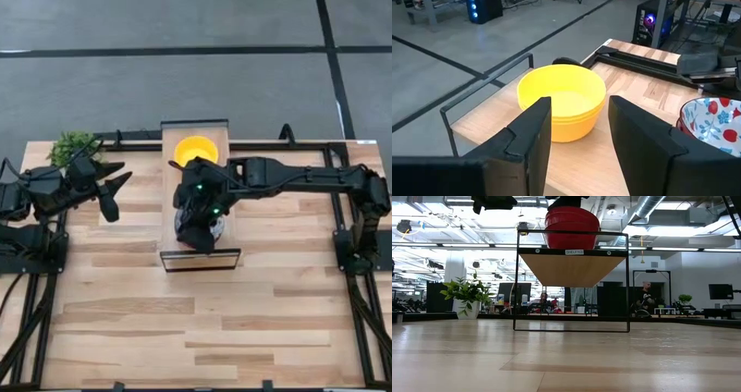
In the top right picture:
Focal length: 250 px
(1) Tell me the up/down offset of the white bowl located at [722, 125] relative to the end effector's line of sight in the wrist image.
1) down by 4.2 in 2) up by 4.2 in
Solution: 1
(2) Need the left-right offset of the white bowl located at [722, 125] wrt the fingertips.
1) right by 7.1 in 2) left by 7.1 in
Solution: 1
(3) remaining end effector advance to the white bowl located at [722, 125]?
1) 3.2 in 2) 5.8 in
Solution: 2
